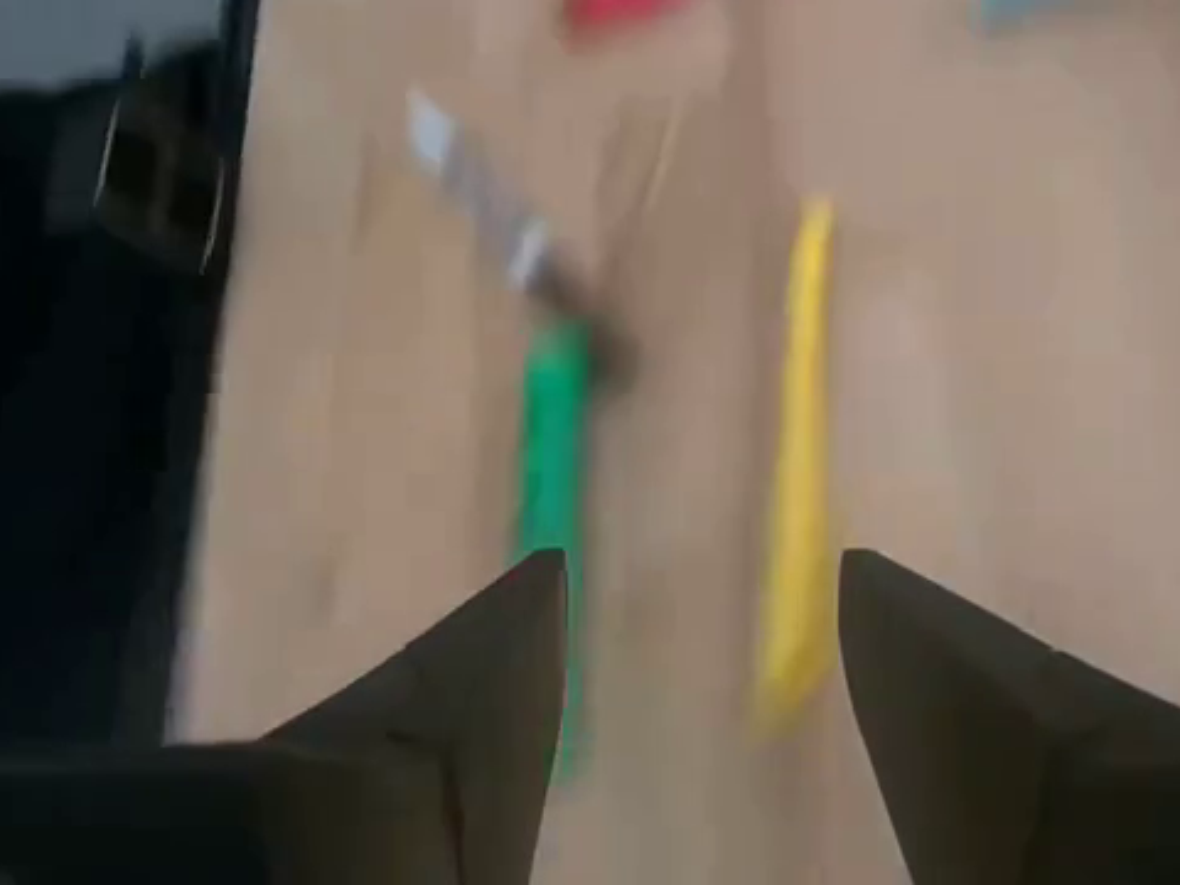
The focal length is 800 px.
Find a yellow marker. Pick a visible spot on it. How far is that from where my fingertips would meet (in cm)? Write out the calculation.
Where the fingertips would meet: pixel (712, 584), depth ≈ 10.9 cm
Yellow marker: pixel (797, 603), depth ≈ 20.0 cm
Ahead = object depth − fingertip depth = 20.0 − 10.9 = 9.1 cm
Right of the fingertips ≈ 3.0 cm
Down from the fingertips ≈ 2.1 cm
Total distance = √(ahead² + right² + down²) = √(9.1² + 3.0² + 2.1²) = 9.8 cm
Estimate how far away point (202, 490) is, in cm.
27.6
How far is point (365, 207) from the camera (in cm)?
29.0
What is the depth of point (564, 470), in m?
0.226
